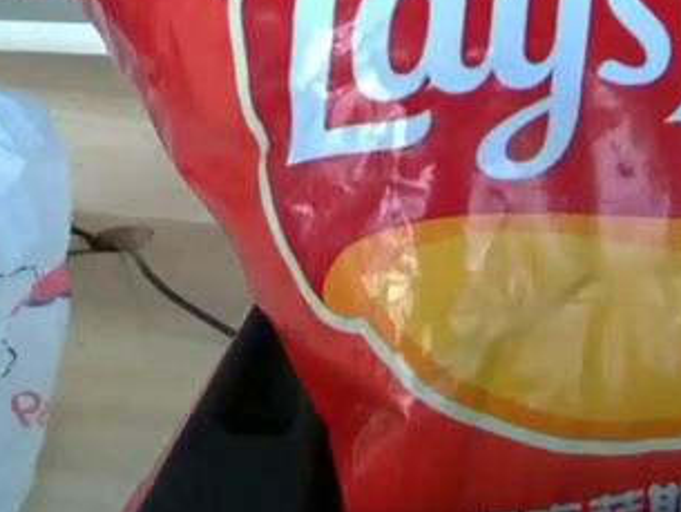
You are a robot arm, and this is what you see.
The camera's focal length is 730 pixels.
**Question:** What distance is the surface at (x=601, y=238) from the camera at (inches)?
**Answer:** 2.6 inches

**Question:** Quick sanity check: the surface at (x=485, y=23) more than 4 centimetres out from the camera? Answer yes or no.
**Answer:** yes

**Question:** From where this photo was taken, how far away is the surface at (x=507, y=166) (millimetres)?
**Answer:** 64 millimetres

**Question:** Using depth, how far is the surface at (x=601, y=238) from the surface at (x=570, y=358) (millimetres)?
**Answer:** 12 millimetres

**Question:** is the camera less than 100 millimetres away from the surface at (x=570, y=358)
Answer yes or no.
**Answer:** yes

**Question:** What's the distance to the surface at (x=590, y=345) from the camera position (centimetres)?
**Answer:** 6.7 centimetres

